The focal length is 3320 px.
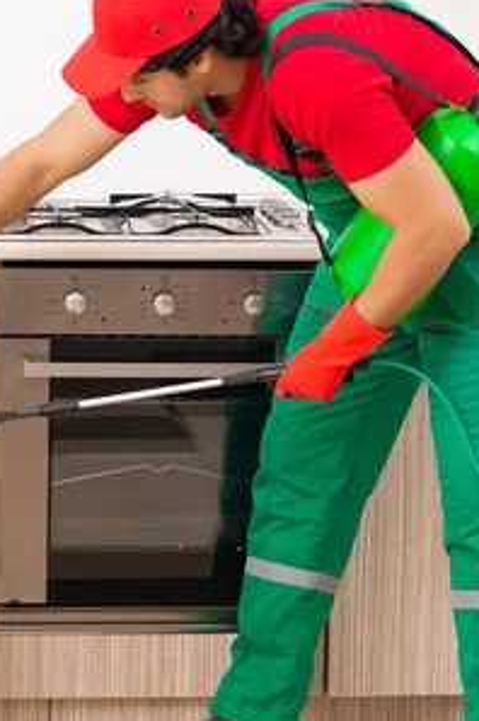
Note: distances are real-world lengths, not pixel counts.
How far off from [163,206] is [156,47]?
1390 millimetres

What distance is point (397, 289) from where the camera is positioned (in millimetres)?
4490

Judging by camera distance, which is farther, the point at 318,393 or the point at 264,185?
the point at 264,185

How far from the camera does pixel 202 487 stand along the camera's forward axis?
5.44m

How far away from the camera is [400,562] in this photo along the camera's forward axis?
5.47 metres

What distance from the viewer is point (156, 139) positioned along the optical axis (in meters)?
6.18

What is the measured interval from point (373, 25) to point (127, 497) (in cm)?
115

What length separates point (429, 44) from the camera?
4.65 metres

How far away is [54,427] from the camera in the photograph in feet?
17.5

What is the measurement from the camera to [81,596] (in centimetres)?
544

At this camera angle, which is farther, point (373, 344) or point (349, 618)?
point (349, 618)

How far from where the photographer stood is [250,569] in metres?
5.27

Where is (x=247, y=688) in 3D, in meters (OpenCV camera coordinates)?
(0.01, 0.52, 5.28)

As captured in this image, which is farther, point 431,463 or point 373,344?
point 431,463

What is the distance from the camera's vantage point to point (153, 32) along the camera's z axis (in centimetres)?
434

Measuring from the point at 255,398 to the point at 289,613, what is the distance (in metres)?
0.41

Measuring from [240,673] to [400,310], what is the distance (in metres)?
0.97

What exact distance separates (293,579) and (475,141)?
3.10 ft

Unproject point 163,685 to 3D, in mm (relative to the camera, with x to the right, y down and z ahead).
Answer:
(-125, 535, 5463)

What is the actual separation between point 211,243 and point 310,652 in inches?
26.4

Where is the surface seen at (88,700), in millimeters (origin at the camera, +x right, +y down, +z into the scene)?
(-251, 565, 5514)
